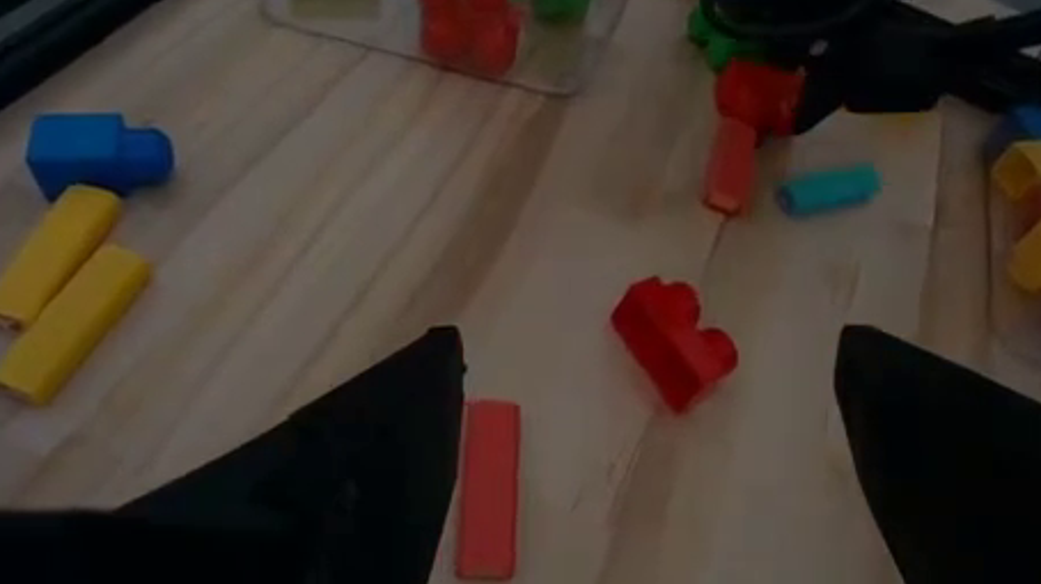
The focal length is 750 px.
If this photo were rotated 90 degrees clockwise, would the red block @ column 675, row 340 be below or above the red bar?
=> below
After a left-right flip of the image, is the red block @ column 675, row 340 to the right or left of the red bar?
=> left
